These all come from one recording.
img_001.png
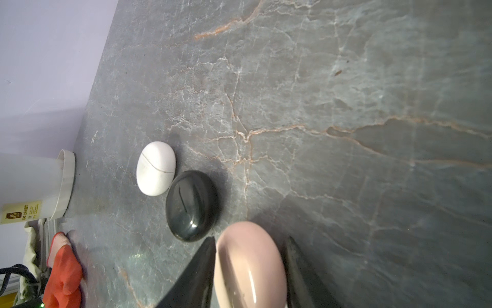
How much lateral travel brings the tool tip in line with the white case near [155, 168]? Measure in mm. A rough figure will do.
left: 82
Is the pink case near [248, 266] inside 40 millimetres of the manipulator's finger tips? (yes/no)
Yes.
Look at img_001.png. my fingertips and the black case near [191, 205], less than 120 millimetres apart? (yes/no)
Yes.
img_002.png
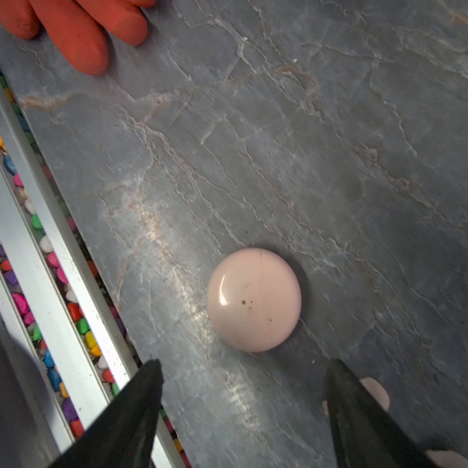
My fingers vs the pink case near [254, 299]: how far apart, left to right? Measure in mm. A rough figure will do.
right: 7
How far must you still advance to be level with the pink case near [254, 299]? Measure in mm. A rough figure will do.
39
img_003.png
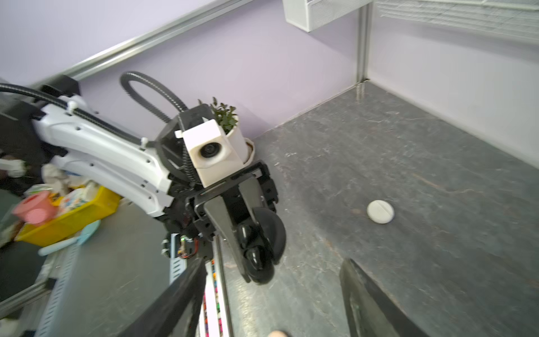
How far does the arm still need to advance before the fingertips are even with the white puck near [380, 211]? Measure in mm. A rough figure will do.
259
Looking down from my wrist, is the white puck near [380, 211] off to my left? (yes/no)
No.
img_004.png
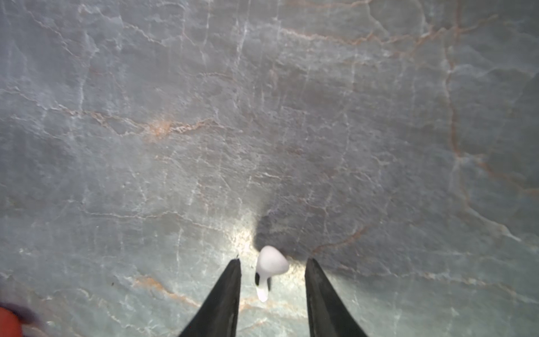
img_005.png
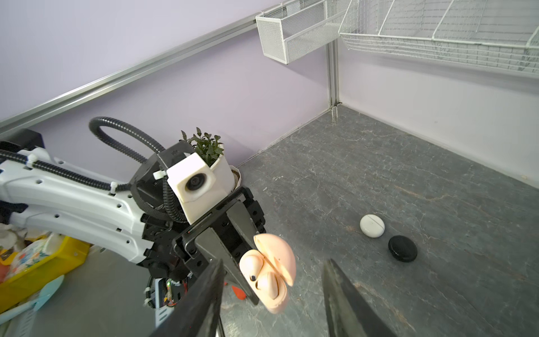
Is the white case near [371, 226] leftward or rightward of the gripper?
right
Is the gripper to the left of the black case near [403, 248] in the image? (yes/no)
Yes.
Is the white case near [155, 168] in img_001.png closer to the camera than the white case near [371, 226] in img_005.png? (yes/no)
Yes.
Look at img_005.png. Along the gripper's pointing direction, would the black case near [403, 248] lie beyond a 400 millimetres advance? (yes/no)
No.
